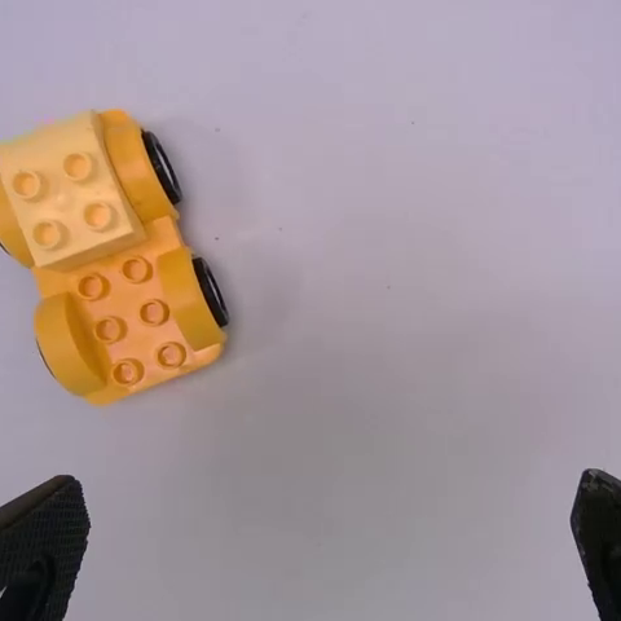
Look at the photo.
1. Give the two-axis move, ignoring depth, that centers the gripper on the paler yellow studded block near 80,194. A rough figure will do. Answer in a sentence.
To face the paler yellow studded block near 80,194 head-on, the hand should translate 7 centimetres to the left and 4 centimetres up.
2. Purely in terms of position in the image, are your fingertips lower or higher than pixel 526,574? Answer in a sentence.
In the image, the fingertips appear higher than pixel 526,574.
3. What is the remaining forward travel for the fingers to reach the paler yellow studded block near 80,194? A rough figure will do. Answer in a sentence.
Depth-wise, along the approach, the paler yellow studded block near 80,194 lies in front of the fingers by 8 centimetres.
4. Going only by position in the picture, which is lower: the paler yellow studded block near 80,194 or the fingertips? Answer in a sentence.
The fingertips are lower in the picture.
